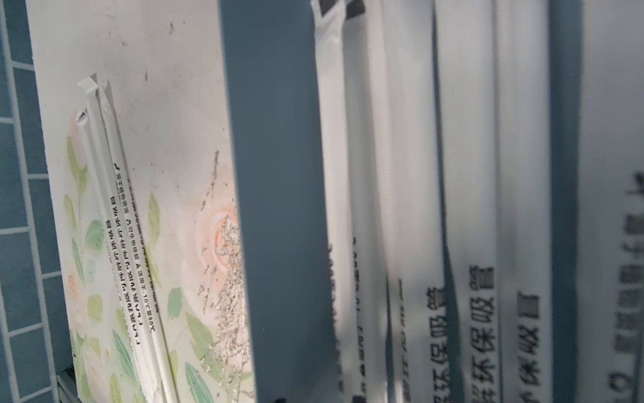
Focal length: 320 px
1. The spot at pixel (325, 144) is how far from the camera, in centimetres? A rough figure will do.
about 10 centimetres
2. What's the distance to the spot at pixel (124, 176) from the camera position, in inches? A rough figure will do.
about 9 inches
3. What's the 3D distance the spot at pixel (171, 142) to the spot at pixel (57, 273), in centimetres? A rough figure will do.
about 39 centimetres
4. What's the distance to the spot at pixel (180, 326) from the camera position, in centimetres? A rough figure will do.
about 20 centimetres
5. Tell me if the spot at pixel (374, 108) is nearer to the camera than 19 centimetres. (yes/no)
yes
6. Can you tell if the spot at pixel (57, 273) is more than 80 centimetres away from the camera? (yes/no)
no
